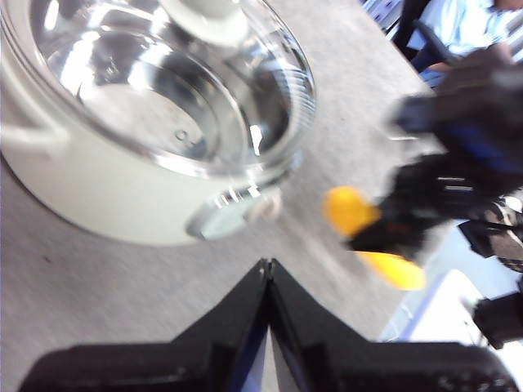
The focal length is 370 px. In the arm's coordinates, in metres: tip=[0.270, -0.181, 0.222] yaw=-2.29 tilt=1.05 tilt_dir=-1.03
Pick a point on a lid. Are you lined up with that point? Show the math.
Lid: at (200, 85)
Going straight down, the gripper lands at: (135, 373)
Offset right in the picture ≈ 0.001 m
Offset up in the picture ≈ 0.278 m
Picture right, in the arm's axes = (cos(yaw), sin(yaw)) = (cos(-2.29), sin(-2.29)) = (-0.659, -0.752)
Picture up, in the arm's axes = (-sin(yaw), cos(yaw)) = (0.752, -0.659)
Move = offset right * picture right + offset up * picture up = 0.001 * (-0.659, -0.752) + 0.278 * (0.752, -0.659) = (0.208, -0.184) m
Target = tip + move = (0.270, -0.181) + (0.208, -0.184) = (0.478, -0.365) m
Length of the move = sqrt(0.208^2 + (-0.184)^2) = 0.278 m
Lined up (within 0.02 m)? 0.278 >= 0.02, so no
